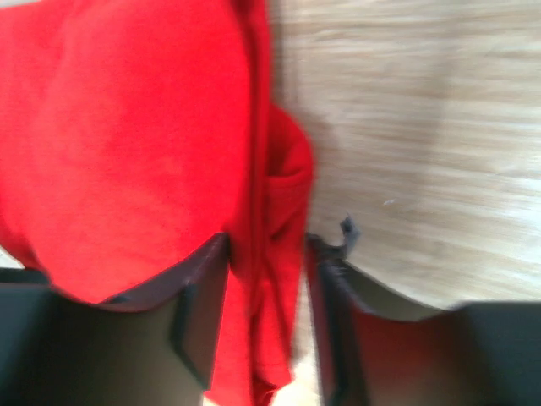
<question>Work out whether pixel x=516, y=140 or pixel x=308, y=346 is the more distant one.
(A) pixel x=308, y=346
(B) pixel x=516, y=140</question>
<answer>A</answer>
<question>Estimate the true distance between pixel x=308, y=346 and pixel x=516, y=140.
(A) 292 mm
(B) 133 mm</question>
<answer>B</answer>
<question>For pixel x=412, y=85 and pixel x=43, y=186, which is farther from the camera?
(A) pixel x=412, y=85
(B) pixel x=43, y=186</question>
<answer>B</answer>
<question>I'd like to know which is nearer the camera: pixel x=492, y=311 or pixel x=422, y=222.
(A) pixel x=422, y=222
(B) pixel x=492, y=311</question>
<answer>B</answer>
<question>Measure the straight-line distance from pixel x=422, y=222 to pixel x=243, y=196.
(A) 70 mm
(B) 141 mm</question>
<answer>A</answer>
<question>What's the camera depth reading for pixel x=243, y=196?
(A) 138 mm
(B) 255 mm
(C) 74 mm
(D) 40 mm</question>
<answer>A</answer>
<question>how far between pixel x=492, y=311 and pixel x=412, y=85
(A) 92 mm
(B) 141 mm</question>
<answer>A</answer>
